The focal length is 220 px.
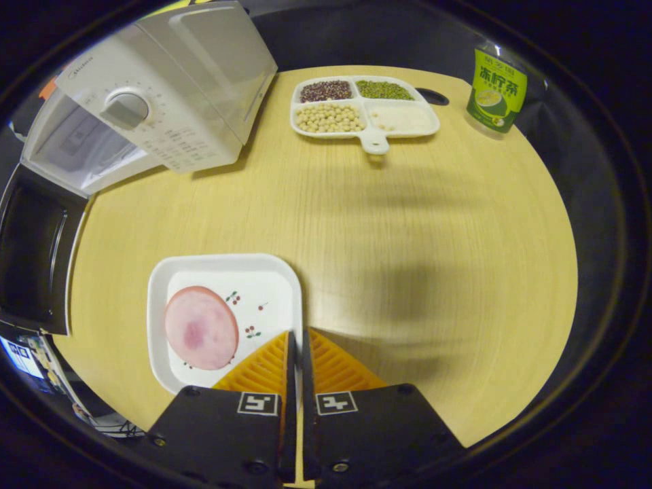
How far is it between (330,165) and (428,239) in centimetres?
11.1

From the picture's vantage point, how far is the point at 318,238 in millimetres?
168

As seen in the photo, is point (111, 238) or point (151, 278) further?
point (111, 238)

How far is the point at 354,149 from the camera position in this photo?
7.52 inches

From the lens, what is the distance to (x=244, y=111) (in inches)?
7.06

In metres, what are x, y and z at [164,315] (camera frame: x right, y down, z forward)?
(-0.149, 0.077, 0.153)

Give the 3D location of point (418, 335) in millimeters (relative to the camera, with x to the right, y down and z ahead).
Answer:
(69, 72, 136)

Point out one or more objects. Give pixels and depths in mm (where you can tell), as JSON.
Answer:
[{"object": "microwave oven", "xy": [159, 115], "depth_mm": 97}, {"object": "green bottle", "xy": [496, 78]}, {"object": "wooden table", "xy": [431, 238], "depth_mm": 157}, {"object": "white plate", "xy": [224, 265], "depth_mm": 160}]

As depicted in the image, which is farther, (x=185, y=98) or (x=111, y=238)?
(x=111, y=238)

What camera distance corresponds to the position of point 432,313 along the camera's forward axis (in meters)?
0.139

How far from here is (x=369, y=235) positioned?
163mm

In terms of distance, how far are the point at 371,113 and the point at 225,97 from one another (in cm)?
14.7

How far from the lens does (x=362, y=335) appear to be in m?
0.141

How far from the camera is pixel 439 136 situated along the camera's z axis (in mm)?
185

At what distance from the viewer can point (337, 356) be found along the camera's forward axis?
0.348 ft

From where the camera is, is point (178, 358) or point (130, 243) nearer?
point (178, 358)

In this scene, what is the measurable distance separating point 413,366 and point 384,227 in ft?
0.402

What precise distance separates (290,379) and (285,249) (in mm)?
109
